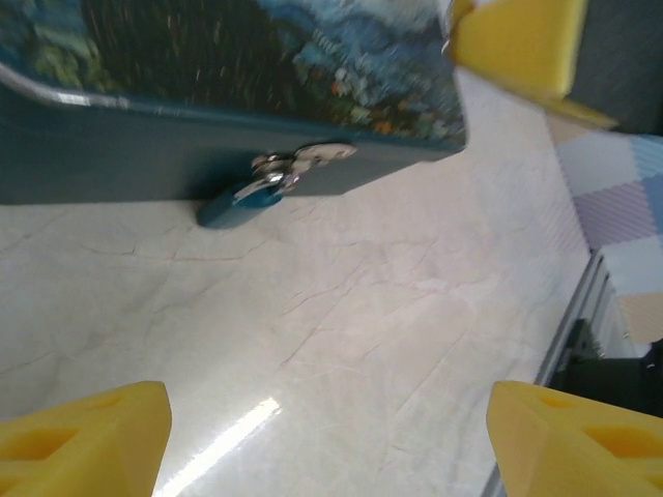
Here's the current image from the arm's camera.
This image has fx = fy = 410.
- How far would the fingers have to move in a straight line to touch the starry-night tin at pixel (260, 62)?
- Around 8.3 cm, I'd say.
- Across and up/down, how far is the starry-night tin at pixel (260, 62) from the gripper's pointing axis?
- To center the starry-night tin at pixel (260, 62) on the tool axis, the gripper moves 1.7 cm left and 7.0 cm up.
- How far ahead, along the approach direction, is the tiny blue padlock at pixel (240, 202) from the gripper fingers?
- 7.3 cm forward.
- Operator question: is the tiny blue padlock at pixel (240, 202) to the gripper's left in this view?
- Yes
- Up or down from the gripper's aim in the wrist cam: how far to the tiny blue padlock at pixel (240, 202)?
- The tiny blue padlock at pixel (240, 202) is 2.3 cm up.
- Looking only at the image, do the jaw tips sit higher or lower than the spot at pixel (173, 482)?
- In the image, the jaw tips appear higher than the spot at pixel (173, 482).
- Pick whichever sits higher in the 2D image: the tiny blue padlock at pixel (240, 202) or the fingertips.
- The tiny blue padlock at pixel (240, 202) is higher in the 2D image.
